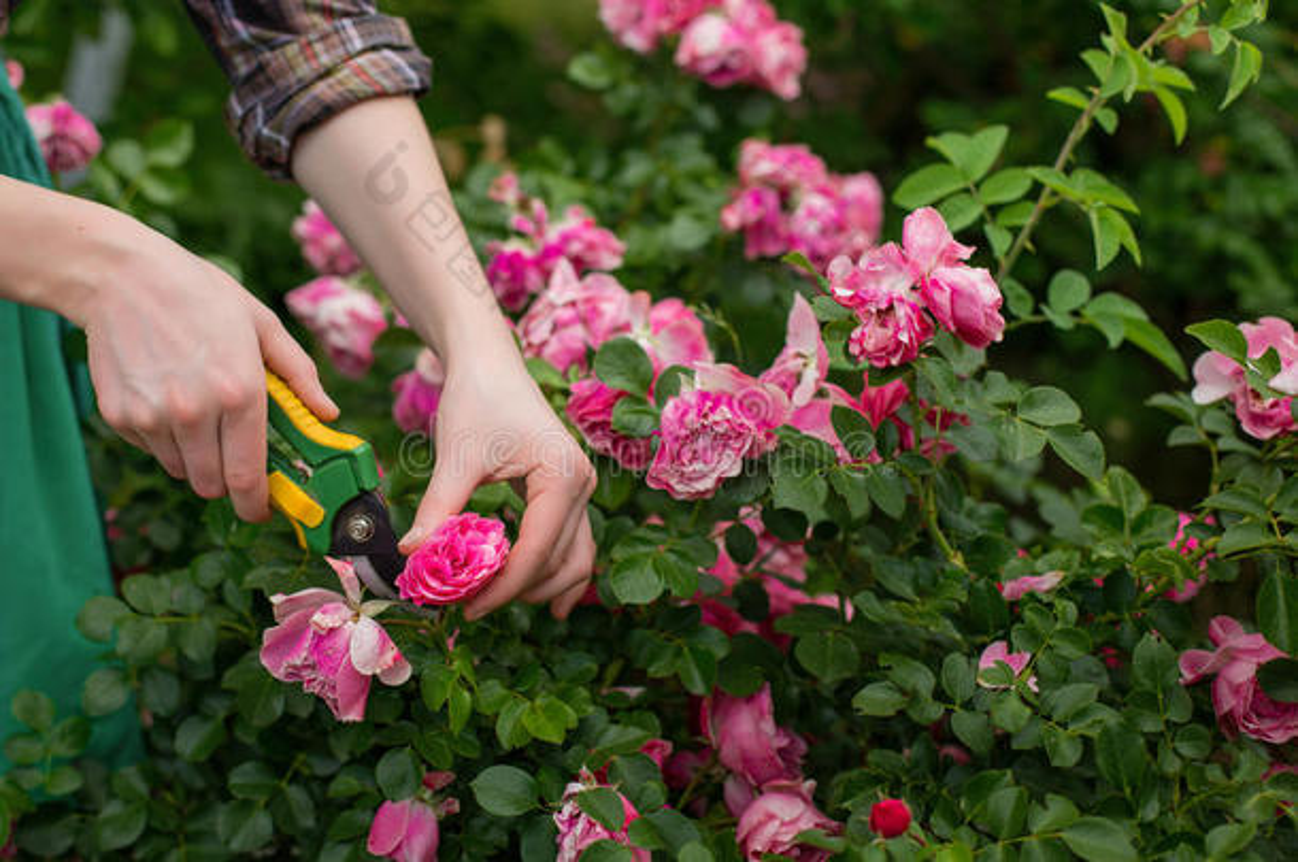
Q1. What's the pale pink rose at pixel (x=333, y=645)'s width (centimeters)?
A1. The pale pink rose at pixel (x=333, y=645): about 7.2 centimeters.

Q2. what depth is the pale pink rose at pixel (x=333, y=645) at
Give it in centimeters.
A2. 80.4 centimeters from the camera.

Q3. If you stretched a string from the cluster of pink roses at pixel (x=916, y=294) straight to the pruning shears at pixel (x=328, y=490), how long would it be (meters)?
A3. They're about 0.293 meters apart.

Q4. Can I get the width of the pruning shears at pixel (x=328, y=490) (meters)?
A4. I'd say 0.050 meters.

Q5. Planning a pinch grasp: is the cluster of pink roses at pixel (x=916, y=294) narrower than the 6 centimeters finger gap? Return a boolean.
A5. False

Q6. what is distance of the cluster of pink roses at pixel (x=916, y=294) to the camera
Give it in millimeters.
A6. Looks like 819 millimeters.

